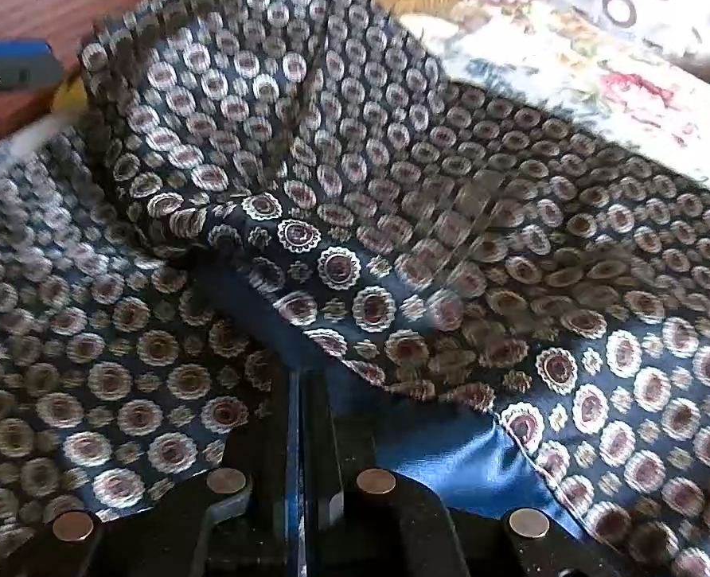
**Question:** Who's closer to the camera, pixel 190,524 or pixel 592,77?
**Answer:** Pixel 190,524

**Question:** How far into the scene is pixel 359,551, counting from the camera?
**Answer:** About 2.9 in

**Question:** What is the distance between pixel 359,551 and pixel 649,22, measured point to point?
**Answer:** About 78.9 in

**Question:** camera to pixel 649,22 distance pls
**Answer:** About 56.5 in

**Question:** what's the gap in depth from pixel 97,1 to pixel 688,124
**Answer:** About 10.4 in

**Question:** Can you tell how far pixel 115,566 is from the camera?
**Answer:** About 2.4 in

